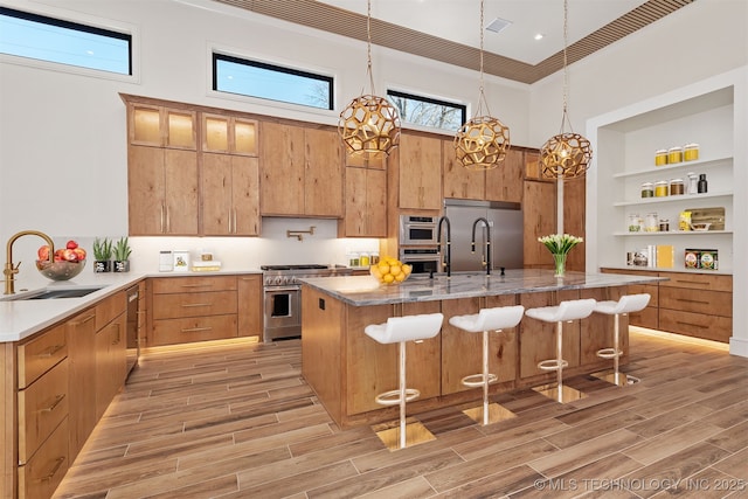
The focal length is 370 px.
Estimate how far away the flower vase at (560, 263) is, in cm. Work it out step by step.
Edges: (559, 253), (559, 277)
Actual span ≈ 21.9 cm
Apparent span = 277 − 253 = 24 px
Distance from the camera = focal length × actual span ÷ apparent span = 370 × 21.9 ÷ 24 = 337.6 cm
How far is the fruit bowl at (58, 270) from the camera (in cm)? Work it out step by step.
Edges: (36, 266), (85, 265)
Actual span ≈ 36.9 cm
Apparent span = √((85 − 36)² + (266 − 265)²) = 49 px
Distance from the camera = focal length × actual span ÷ apparent span = 370 × 36.9 ÷ 49 = 278.6 cm
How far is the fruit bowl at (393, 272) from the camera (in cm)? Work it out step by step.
Edges: (370, 270), (411, 270)
Actual span ≈ 30.4 cm
Apparent span = 411 − 370 = 41 px
Distance from the camera = focal length × actual span ÷ apparent span = 370 × 30.4 ÷ 41 = 274.3 cm
